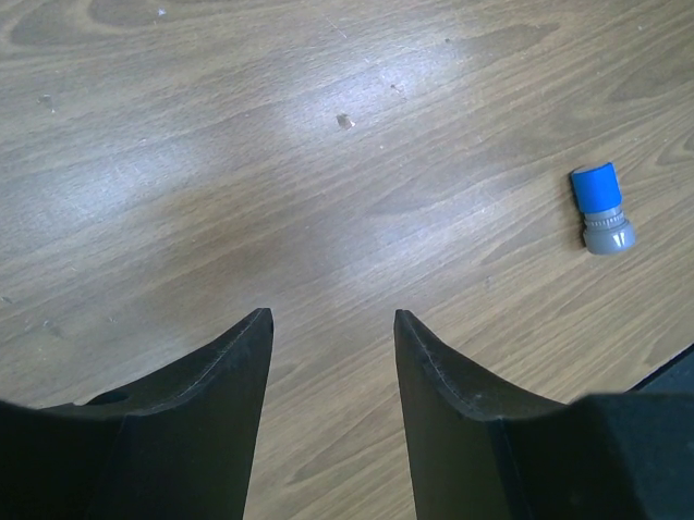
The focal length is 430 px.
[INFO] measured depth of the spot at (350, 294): 0.27 meters.
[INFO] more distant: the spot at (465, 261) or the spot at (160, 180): The spot at (465, 261).
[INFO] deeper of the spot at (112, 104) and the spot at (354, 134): The spot at (354, 134).
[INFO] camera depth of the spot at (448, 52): 0.27 meters.
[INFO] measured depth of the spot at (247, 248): 0.25 meters.
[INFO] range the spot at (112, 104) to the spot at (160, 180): 0.04 meters.
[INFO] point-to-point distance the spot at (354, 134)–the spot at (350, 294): 0.10 meters.
